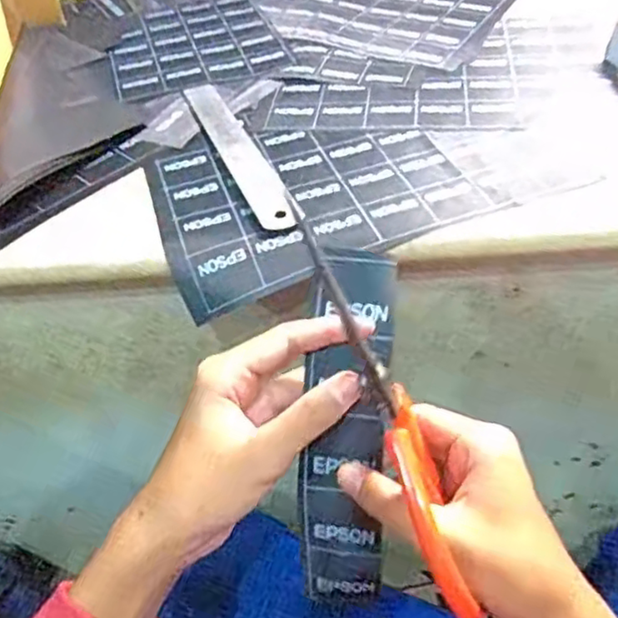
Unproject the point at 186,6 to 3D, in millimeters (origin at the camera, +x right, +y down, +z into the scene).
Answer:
(-135, -334, 716)

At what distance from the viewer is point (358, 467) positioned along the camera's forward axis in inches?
12.83

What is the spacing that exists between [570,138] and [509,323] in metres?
0.14

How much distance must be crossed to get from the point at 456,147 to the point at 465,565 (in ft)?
1.01

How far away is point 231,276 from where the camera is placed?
41.8 cm

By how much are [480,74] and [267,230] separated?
0.26 meters

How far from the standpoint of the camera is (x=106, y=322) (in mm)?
509

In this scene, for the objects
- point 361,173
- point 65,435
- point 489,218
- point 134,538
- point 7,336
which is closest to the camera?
point 134,538

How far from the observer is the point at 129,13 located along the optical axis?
72.8 centimetres

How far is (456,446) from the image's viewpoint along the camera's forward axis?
0.32 metres

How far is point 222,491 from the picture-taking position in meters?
0.30

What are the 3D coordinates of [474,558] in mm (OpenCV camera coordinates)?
(73, 110, 286)

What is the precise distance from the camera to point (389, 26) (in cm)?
64.4

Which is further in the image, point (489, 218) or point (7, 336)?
point (7, 336)

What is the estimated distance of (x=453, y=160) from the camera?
1.543 feet

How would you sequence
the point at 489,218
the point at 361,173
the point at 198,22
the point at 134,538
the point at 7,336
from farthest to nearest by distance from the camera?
the point at 198,22 → the point at 7,336 → the point at 361,173 → the point at 489,218 → the point at 134,538

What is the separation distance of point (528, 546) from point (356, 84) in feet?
1.35

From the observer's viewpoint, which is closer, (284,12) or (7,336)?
(7,336)

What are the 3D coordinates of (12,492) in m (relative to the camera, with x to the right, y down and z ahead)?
(-0.342, 0.212, 0.748)

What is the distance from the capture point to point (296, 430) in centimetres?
30.8

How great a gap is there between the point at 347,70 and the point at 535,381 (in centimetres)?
32.3

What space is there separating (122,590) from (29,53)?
0.49 meters

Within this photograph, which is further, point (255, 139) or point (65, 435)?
point (65, 435)
